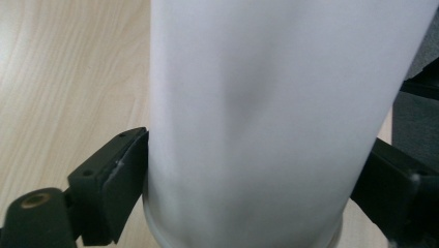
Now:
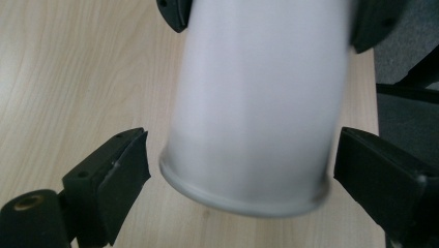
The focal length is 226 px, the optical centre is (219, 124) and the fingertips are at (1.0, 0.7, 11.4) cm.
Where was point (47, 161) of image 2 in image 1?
[43, 140]
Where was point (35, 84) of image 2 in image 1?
[33, 57]
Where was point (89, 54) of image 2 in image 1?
[91, 28]
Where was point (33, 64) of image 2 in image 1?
[31, 35]
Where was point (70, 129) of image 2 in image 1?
[69, 107]
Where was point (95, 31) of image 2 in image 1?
[98, 3]
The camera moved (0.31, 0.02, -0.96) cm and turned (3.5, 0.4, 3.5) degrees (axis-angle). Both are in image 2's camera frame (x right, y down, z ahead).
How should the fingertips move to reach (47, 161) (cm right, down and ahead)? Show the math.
Match in image 1: (43, 140)
Lens distortion: small
Corrected for the turn = (43, 140) rotated by (-3.5, -0.4, -3.5) degrees = (41, 165)
Parallax in x = 41 − 47 = -6 px, too small to triangulate
Depth ≈ 20.1 cm
Right of the camera ≈ -15.6 cm
Down from the camera ≈ 3.4 cm
From the fingertips = (right, down, depth) − fingertips = (-15.6, 3.4, 20.1) − (1.0, 0.7, 11.4) = (-16.6, 2.7, 8.7) cm
Between the fingers? no
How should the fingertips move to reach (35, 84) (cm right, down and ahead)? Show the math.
Match in image 1: (33, 57)
Lens distortion: small
Corrected for the turn = (33, 57) rotated by (-3.5, -0.4, -3.5) degrees = (30, 83)
Parallax in x = 30 − 35 = -5 px, too small to triangulate
Depth ≈ 21.9 cm
Right of the camera ≈ -18.1 cm
Down from the camera ≈ -3.9 cm
From the fingertips = (right, down, depth) − fingertips = (-18.1, -3.9, 21.9) − (1.0, 0.7, 11.4) = (-19.1, -4.6, 10.5) cm
Between the fingers? no
